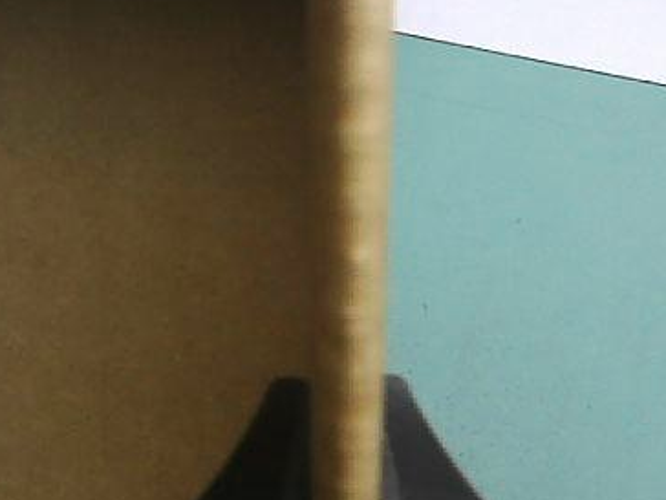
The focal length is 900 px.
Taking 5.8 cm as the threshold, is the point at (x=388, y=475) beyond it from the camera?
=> Yes.
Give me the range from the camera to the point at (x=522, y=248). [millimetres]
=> About 566 mm.
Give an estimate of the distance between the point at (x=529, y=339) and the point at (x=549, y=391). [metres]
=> About 0.032 m.
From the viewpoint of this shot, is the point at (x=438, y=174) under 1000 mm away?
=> Yes.
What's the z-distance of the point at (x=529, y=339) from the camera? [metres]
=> About 0.535 m.
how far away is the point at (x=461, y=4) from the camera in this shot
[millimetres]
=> About 647 mm.
